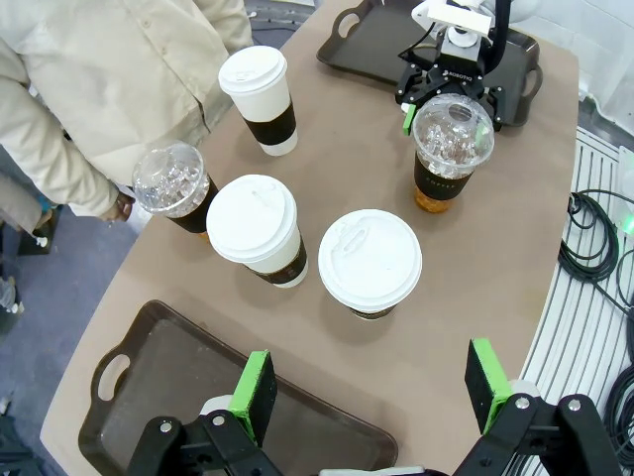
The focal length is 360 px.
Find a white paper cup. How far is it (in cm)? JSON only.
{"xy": [252, 215], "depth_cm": 30.9}
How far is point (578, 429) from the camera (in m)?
0.068
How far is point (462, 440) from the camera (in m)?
0.368
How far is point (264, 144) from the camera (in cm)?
50.8
